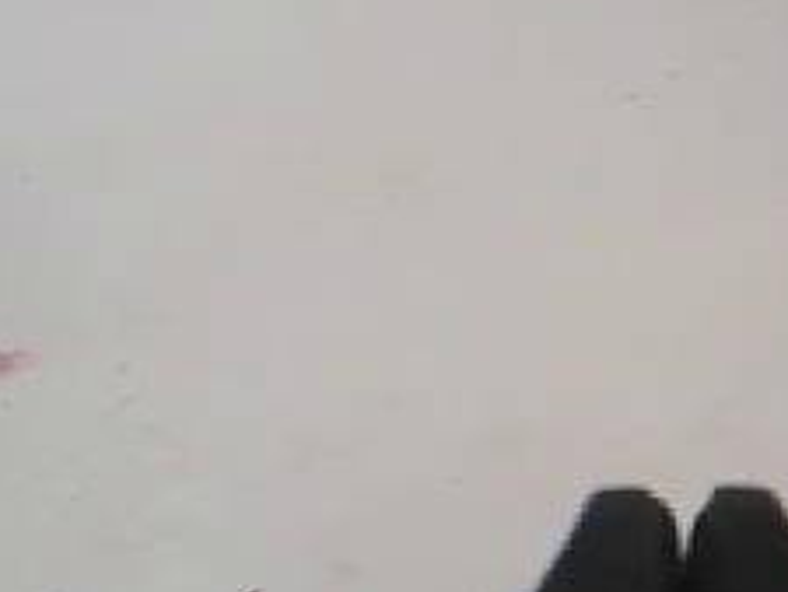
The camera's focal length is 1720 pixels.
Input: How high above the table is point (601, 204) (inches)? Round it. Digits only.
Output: 0
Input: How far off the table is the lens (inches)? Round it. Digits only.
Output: 10
